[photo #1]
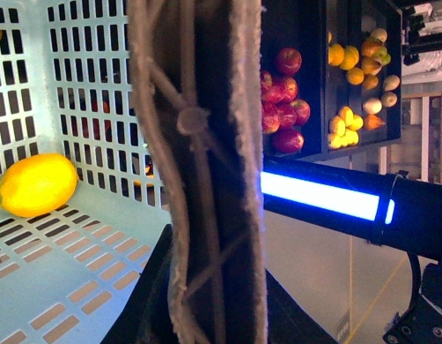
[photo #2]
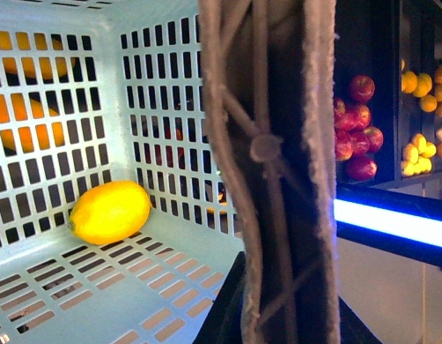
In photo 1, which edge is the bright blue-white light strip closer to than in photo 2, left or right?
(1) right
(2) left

2

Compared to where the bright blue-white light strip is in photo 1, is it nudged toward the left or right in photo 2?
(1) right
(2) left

1

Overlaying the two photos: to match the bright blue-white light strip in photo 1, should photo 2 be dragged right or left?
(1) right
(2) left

2

